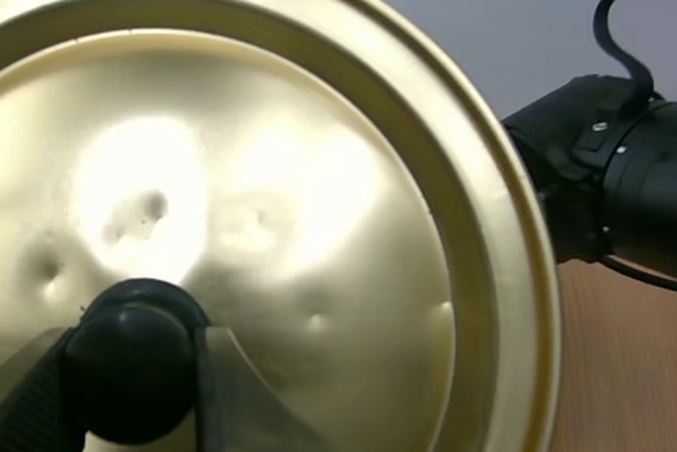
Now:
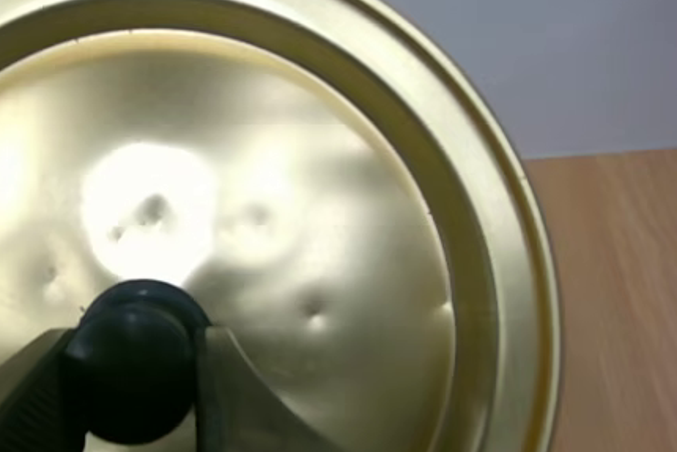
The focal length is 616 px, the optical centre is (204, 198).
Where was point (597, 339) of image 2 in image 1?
[662, 353]
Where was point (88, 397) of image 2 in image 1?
on the gripper
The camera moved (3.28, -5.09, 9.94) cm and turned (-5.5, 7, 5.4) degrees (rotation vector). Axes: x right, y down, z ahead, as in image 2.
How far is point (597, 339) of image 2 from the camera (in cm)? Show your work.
In image 1: (662, 353)
Lens distortion: small
Without the rotation = (662, 353) rotated by (5.5, -7, -5.4) degrees = (557, 246)
Parallax in y = 246 − 339 = -93 px
Pixels from centre = 246 − 198 = 48 px
Depth = (focal length × move down − pixels from centre × move ahead) / parallax = (616 × (-5.09) − 48 × 9.94) / (-93) = (-3135.44 − 477.12) / (-93) = -3612.56 / (-93) = 38.8 cm
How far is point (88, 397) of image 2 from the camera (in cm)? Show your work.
In image 1: it moves with the camera, so can't triangulate
Depth ≈ 11.3 cm
